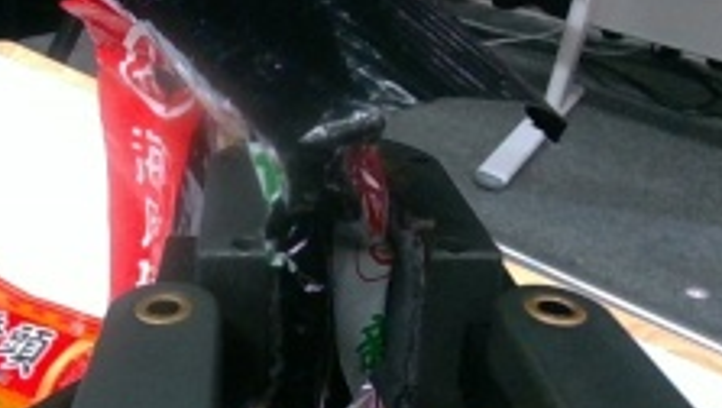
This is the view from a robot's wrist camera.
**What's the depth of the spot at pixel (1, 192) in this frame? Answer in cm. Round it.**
51 cm

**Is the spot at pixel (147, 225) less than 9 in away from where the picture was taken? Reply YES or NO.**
YES

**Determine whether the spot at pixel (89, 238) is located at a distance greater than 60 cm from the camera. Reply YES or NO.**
NO

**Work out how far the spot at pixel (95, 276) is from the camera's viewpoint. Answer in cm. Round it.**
46 cm

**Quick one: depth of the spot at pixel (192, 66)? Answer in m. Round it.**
0.09 m

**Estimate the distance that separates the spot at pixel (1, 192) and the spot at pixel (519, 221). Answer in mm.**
1173 mm

